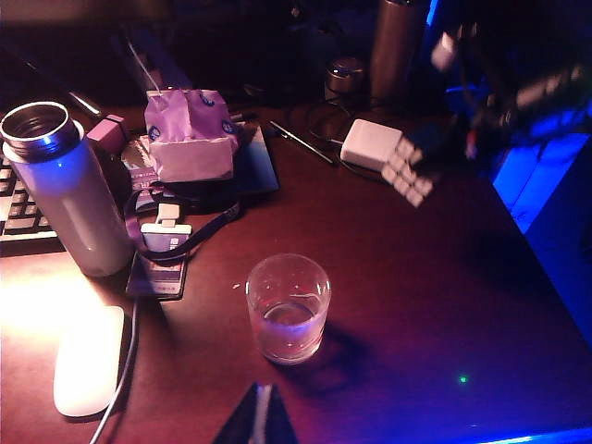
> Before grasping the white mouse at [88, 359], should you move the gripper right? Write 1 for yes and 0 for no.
0
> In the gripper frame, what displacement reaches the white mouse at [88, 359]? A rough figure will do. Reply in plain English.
In the gripper frame, the offset from the fingertips to the white mouse at [88, 359] is 21cm to the left, 24cm down and 23cm forward.
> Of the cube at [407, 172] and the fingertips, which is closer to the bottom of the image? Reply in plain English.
The fingertips are nearer the bottom of the image than the cube at [407, 172].
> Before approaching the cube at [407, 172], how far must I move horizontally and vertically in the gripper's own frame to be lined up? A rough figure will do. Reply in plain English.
To center the cube at [407, 172] on the tool axis, the gripper moves 12cm to the right and 9cm down.
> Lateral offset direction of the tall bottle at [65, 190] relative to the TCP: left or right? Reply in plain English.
From the hand's current position, the tall bottle at [65, 190] is to the left.
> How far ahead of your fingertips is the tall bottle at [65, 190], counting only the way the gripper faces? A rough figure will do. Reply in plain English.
Along the gripper's pointing direction, the tall bottle at [65, 190] lies ahead of the fingertips by 28cm.
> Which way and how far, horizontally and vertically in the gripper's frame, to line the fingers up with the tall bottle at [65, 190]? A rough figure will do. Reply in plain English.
Aligning the claw with the tall bottle at [65, 190] in the gripper's own frame takes 21cm to the left and 8cm down.
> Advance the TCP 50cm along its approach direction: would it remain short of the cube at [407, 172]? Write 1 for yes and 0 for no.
0
